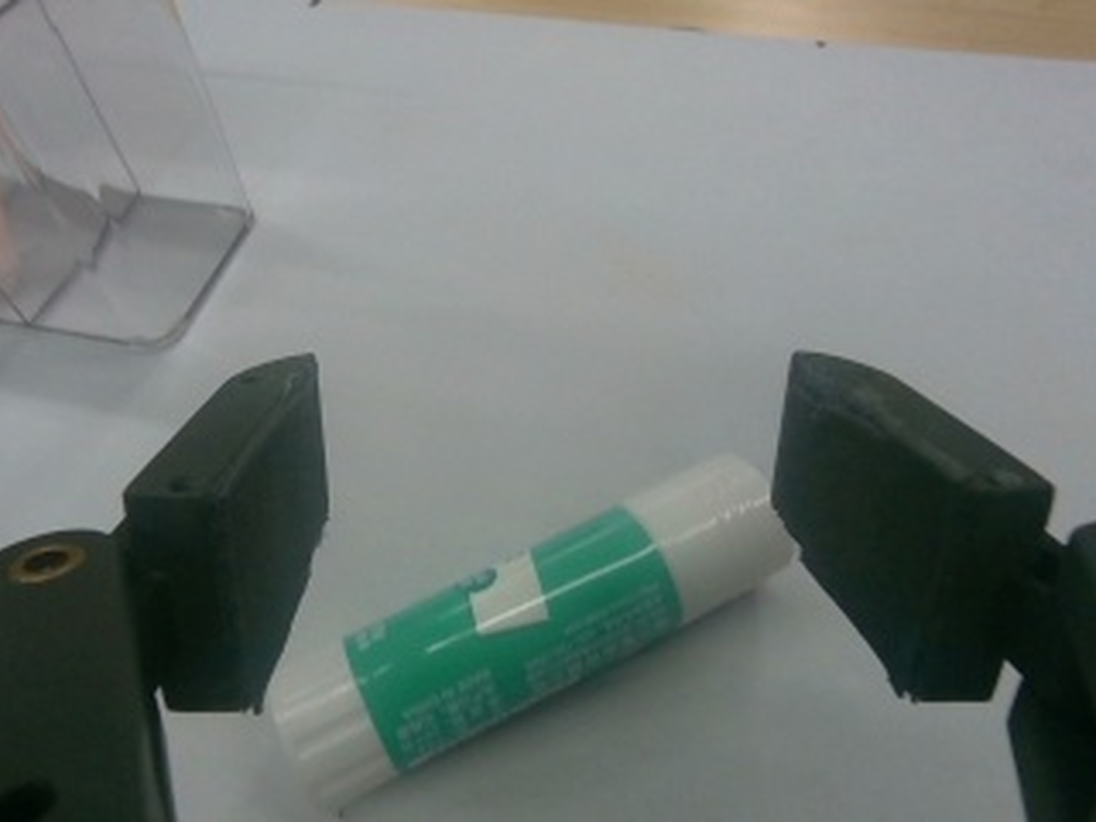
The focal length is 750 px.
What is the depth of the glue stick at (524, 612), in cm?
12.9
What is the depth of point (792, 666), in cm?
14.6
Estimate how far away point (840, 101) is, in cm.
25.4
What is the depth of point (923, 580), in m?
0.075
